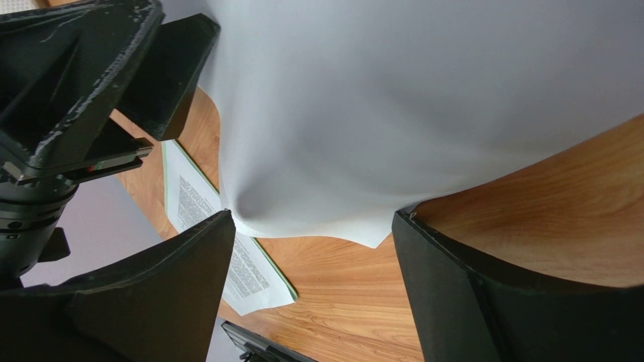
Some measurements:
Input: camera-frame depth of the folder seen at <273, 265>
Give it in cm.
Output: 30.9
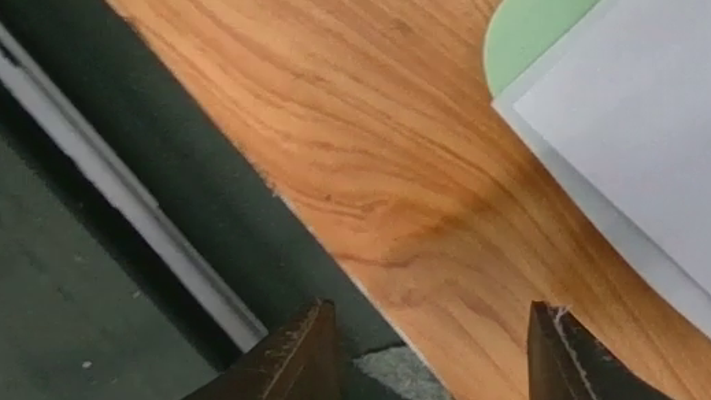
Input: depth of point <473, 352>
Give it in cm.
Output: 16.4
